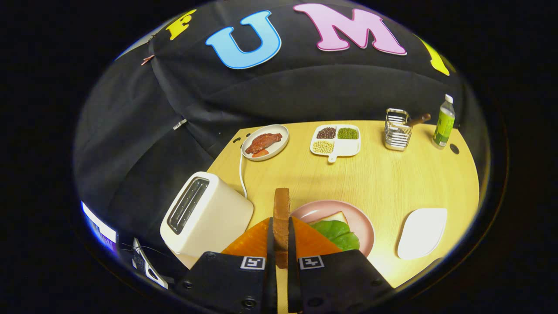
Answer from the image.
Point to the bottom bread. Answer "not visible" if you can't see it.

(335, 216)

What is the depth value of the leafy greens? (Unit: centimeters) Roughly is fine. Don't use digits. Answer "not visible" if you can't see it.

Twenty-one centimetres.

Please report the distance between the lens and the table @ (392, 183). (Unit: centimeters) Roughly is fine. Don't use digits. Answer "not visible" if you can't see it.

Twenty-eight centimetres.

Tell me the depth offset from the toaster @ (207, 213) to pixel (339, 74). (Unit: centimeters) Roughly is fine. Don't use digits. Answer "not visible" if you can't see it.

Nineteen centimetres.

